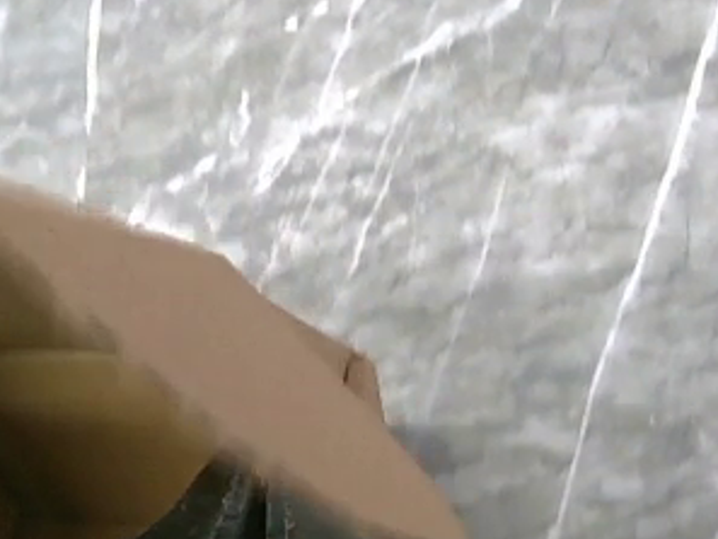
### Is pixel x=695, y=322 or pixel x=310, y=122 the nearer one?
Pixel x=695, y=322

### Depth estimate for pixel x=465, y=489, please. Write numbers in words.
Twenty-four centimetres

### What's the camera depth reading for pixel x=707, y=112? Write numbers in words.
Twenty-eight centimetres

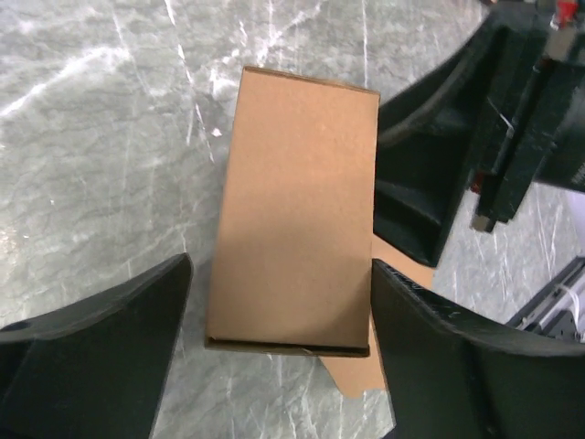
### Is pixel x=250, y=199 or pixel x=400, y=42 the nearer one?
Pixel x=250, y=199

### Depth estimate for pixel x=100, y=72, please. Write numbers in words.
Twenty centimetres

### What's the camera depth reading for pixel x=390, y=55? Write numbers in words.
Thirty-six centimetres

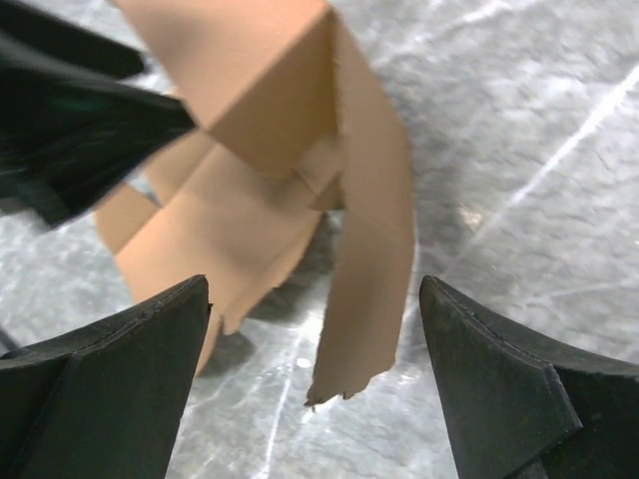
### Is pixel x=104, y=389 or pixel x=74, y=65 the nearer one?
Pixel x=104, y=389

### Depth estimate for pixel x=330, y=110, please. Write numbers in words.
Sixteen centimetres

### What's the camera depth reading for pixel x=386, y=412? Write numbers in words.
Twenty centimetres

